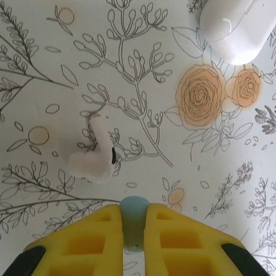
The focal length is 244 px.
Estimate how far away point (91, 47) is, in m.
0.115
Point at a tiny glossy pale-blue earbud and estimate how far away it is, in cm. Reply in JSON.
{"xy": [134, 212], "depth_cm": 8.6}
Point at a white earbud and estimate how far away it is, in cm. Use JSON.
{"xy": [96, 154], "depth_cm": 11.5}
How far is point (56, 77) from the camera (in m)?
0.110
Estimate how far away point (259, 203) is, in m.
0.201
